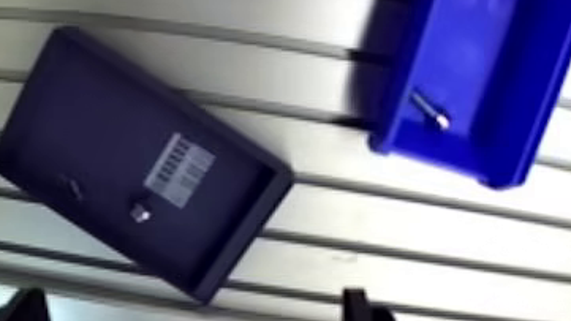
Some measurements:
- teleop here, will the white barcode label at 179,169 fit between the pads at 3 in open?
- Yes.
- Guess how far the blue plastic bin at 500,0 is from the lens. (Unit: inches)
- 16.2 in.
